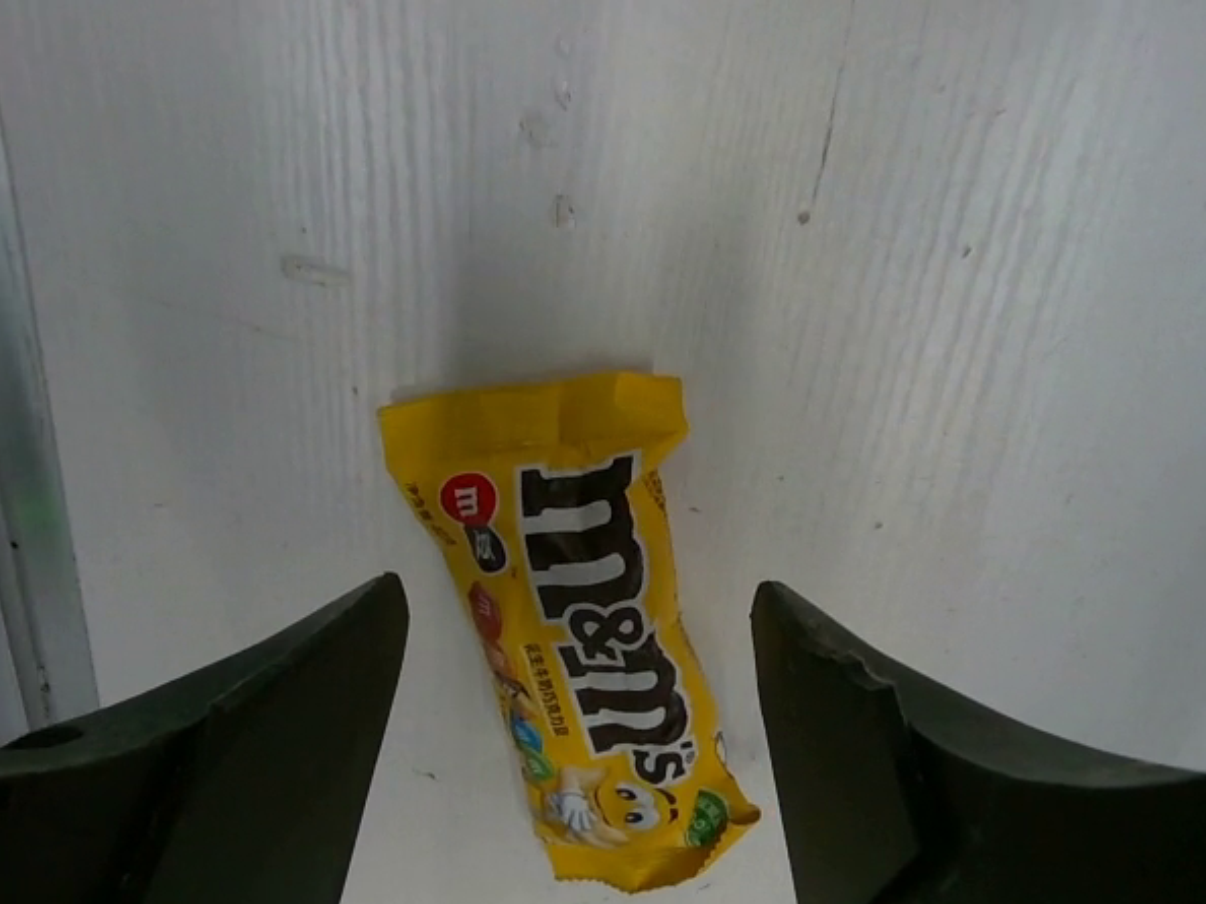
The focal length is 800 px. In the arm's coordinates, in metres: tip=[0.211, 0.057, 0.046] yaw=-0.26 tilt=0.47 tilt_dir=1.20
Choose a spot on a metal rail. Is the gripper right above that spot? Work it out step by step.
Metal rail: pixel (11, 508)
Where the gripper would land: (575, 564)
Gap right in the image ≈ -0.127 m
Gap up in the image ≈ -0.001 m
Image right, in the arm's axes = (cos(yaw), sin(yaw)) = (cos(-0.26), sin(-0.26)) = (0.966, -0.257)
Image up, in the arm's axes = (-sin(yaw), cos(yaw)) = (0.257, 0.966)
Move = gap right × image right + gap up × image up = -0.127 × (0.966, -0.257) + (-0.001) × (0.257, 0.966) = (-0.123, 0.032) m
Target = tip + move = (0.211, 0.057) + (-0.123, 0.032) = (0.088, 0.089) m
Distance to move = √((-0.123)² + 0.032²) = 0.127 m
Lined up (within 0.02 m)? 0.127 ≥ 0.02, so no
